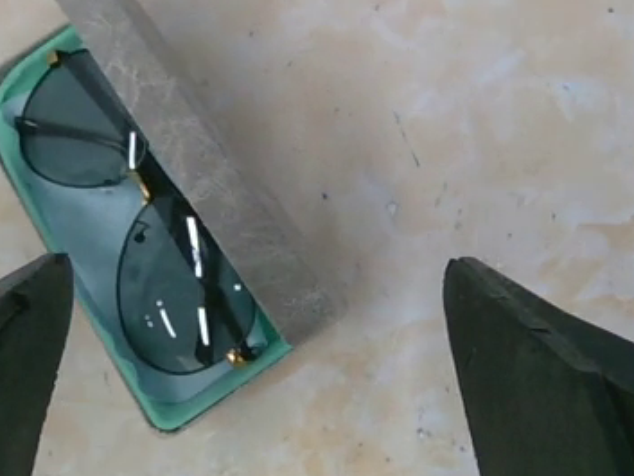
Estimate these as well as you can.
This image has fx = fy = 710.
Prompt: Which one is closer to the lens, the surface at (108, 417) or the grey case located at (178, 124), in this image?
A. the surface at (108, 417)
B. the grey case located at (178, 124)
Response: B

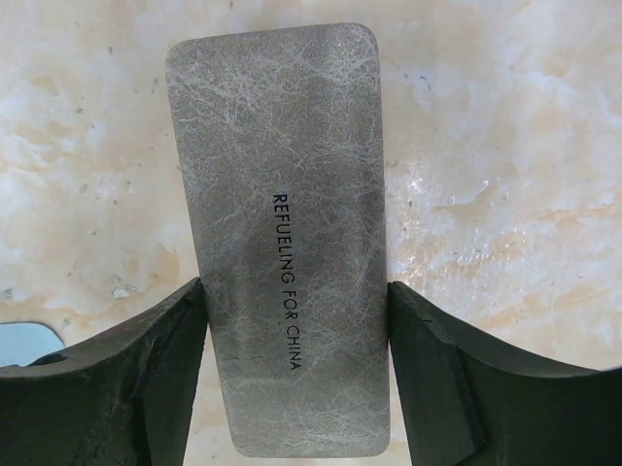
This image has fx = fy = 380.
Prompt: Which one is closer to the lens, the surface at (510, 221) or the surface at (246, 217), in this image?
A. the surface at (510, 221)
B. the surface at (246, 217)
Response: B

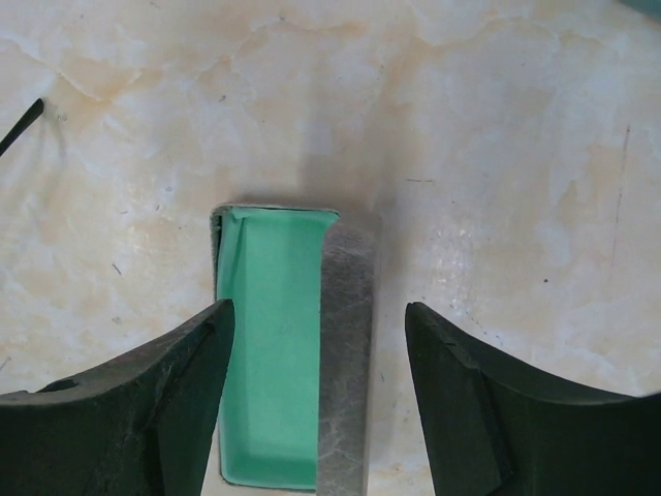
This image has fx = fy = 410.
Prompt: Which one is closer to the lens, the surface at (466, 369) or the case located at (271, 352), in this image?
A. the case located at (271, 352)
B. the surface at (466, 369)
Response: B

